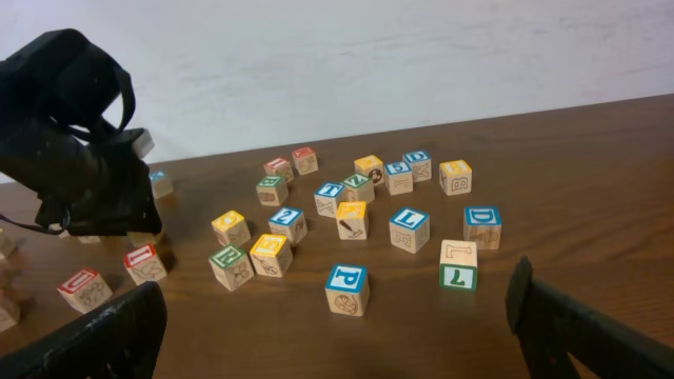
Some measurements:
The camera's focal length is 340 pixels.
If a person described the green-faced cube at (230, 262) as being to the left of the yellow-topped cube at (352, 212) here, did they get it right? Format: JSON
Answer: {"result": "yes"}
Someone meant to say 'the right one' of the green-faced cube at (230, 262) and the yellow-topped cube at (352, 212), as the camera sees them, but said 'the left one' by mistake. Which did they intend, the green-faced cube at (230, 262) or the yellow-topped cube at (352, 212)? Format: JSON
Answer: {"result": "the yellow-topped cube"}
